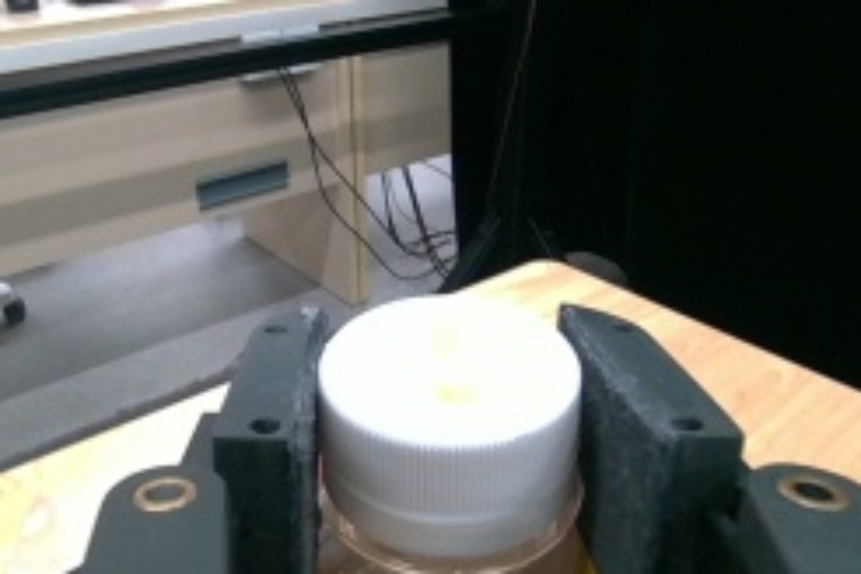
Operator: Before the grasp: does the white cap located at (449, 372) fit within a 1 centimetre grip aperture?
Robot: no
